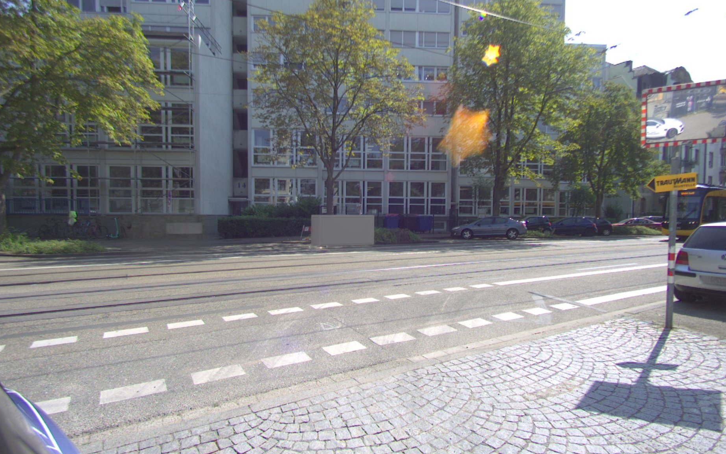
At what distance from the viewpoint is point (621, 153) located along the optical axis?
32.4 meters

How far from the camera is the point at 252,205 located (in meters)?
30.7

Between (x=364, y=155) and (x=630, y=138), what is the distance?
66.4ft

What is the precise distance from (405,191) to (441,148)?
18.6ft

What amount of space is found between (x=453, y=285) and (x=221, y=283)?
460 cm

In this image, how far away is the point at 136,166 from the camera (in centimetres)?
2311

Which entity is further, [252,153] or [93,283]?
[252,153]

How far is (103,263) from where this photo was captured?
10661 mm

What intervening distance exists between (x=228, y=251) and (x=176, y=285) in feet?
26.1

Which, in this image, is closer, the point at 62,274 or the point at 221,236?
the point at 62,274

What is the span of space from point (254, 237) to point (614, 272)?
18.4m

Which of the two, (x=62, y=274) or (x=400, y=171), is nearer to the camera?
(x=62, y=274)

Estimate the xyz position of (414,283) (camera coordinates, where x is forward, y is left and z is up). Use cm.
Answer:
(801, -103, -112)

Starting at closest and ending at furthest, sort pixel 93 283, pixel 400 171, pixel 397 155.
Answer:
pixel 93 283
pixel 400 171
pixel 397 155

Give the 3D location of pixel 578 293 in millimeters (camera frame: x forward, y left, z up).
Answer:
(7498, -4062, -1218)

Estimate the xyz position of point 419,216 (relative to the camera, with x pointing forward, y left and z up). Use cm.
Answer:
(2970, -423, 75)

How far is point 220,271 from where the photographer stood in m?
9.09

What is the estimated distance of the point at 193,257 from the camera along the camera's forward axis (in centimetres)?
1244

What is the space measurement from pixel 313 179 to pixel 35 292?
2498cm

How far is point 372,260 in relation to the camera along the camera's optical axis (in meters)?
12.2

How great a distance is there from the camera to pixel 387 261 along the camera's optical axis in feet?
38.0

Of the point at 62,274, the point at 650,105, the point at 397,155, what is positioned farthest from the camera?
the point at 397,155

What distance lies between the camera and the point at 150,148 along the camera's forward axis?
76.8 ft
